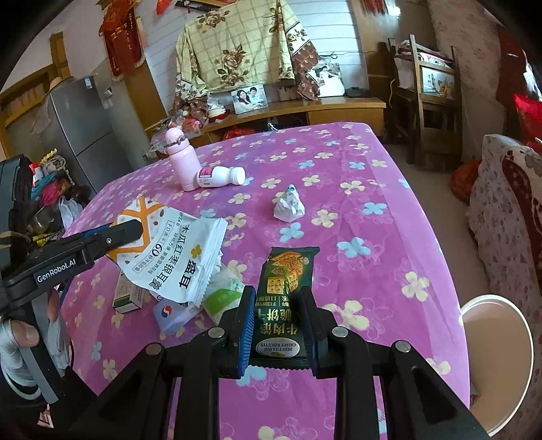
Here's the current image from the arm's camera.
### Does the round logo at <166, 311> or the green biscuit wrapper at <288, 277> sit farther from the camera?
A. the round logo
B. the green biscuit wrapper
A. the round logo

### The crumpled white paper at <288, 206>: how wide?
A. 3.0cm
B. 7.7cm
C. 12.2cm
D. 4.8cm
D. 4.8cm

### What's the depth to the crumpled white paper at <288, 206>?
A. 31.6cm
B. 16.5cm
A. 31.6cm

